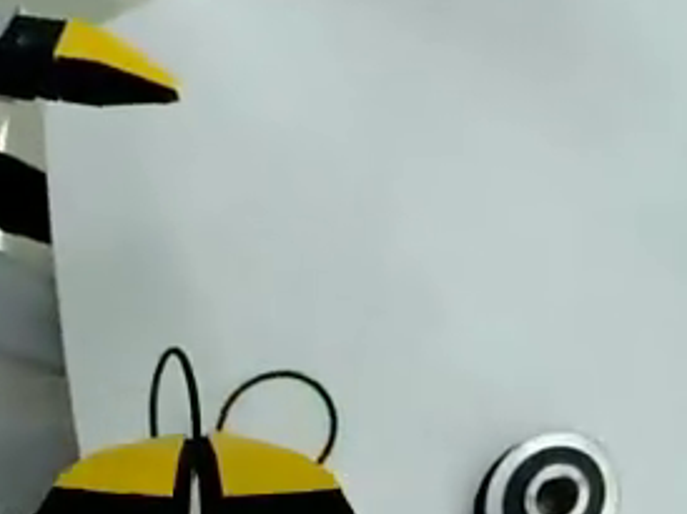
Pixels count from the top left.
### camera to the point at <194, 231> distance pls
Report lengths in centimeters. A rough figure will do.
24 cm

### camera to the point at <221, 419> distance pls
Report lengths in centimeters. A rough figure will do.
18 cm

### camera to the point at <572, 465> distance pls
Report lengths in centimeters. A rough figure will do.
14 cm

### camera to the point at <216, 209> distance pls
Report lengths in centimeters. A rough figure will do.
25 cm

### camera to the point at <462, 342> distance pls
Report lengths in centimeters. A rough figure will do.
19 cm

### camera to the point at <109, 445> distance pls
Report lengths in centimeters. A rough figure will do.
18 cm

